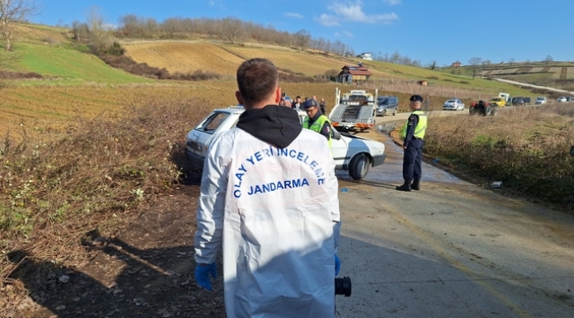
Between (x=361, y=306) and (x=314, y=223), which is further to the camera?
(x=361, y=306)

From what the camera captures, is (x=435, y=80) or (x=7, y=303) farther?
(x=435, y=80)

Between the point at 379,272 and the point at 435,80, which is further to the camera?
the point at 435,80

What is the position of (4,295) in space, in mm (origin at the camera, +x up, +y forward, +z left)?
(-1166, 3285, 2411)

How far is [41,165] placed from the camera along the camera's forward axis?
16.5 feet

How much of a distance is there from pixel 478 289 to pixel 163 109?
313 inches

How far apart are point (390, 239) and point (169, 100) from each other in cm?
943

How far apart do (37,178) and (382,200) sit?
541 cm

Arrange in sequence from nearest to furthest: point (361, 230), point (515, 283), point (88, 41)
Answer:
point (515, 283) < point (361, 230) < point (88, 41)

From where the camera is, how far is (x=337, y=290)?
201cm

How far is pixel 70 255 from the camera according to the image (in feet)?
13.2

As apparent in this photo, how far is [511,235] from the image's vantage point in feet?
17.9

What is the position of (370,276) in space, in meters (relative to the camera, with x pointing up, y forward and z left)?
(-1.24, 4.07, -0.88)

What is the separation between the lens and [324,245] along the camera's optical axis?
72.1 inches

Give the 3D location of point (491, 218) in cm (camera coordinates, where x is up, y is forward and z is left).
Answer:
(-96, 620, -329)

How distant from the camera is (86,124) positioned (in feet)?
20.9

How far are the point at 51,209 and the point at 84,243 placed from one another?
0.52 metres

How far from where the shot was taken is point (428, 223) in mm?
5883

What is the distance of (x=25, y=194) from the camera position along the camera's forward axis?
4328 mm

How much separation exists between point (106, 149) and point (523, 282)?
5.73 m

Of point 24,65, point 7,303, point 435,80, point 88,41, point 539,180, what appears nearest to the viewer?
point 7,303

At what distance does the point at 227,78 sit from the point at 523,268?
5091cm

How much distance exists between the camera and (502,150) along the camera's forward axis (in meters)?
9.34
